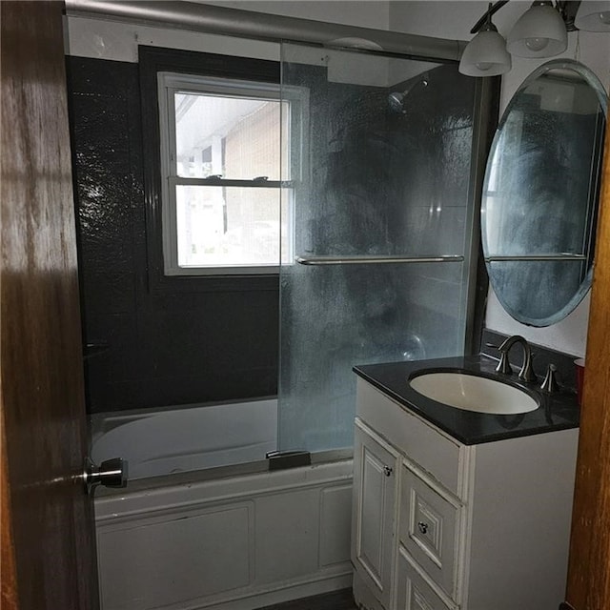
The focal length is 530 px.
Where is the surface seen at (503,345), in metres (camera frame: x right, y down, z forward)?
(0.64, 0.13, 1.71)

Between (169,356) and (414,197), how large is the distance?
1.49 metres

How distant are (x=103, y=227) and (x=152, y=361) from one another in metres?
0.71

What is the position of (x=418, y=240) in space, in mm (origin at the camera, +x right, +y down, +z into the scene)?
(454, -257, 2119)

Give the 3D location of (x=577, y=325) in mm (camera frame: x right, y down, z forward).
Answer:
(851, 64, 1660)

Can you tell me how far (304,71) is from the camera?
1814 mm

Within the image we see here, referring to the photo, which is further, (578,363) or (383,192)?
(383,192)

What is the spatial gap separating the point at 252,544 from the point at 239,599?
0.69 ft

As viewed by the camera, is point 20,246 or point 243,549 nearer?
point 20,246

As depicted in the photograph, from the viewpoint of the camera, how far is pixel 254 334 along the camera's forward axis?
2.88m

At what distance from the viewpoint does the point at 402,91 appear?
200 cm

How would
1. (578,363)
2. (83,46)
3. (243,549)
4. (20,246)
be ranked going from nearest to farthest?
(20,246)
(578,363)
(243,549)
(83,46)

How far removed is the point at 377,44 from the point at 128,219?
1.40 m

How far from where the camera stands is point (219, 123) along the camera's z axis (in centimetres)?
273

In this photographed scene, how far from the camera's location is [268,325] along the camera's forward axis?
290 cm

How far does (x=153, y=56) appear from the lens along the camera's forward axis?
2.48m

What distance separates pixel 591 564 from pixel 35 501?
0.60 m

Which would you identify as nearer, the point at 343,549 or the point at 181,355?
the point at 343,549

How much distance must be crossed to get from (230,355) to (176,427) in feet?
1.51

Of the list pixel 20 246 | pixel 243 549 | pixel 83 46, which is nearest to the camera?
pixel 20 246

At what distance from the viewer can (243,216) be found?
2.84 metres

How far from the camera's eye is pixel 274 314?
2.90 meters

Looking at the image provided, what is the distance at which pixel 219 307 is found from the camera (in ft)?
9.20
